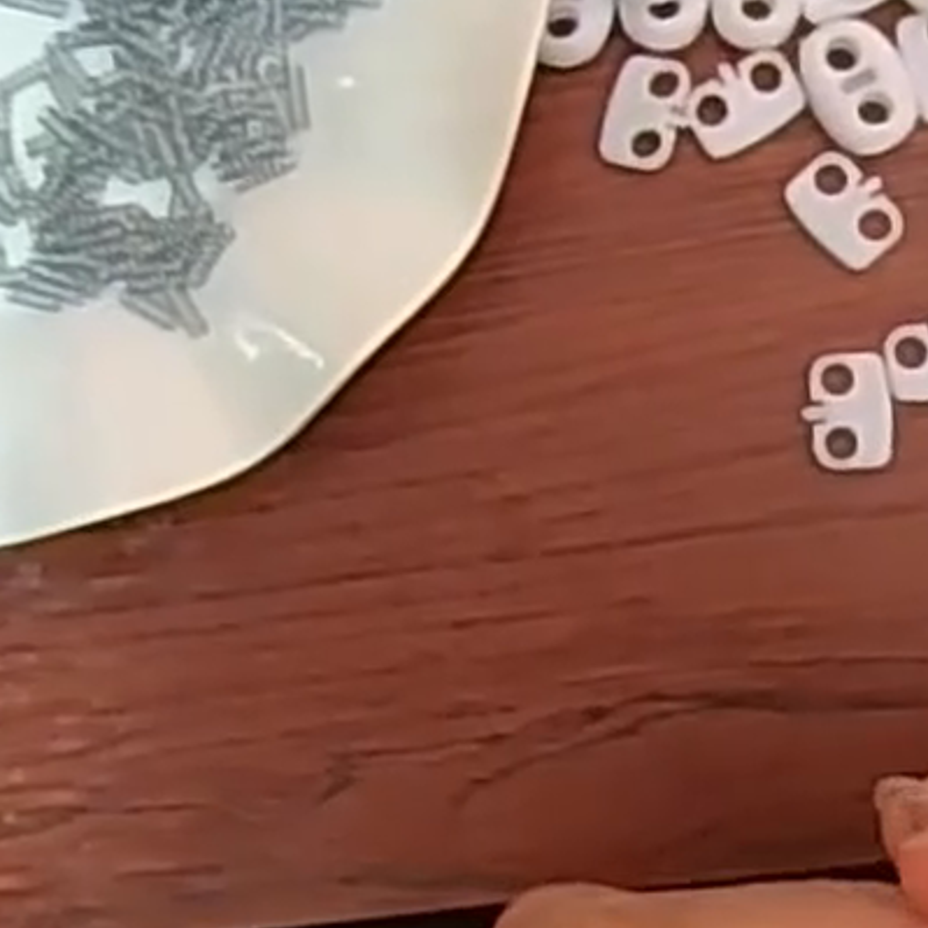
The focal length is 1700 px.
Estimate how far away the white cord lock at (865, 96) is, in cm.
27.4
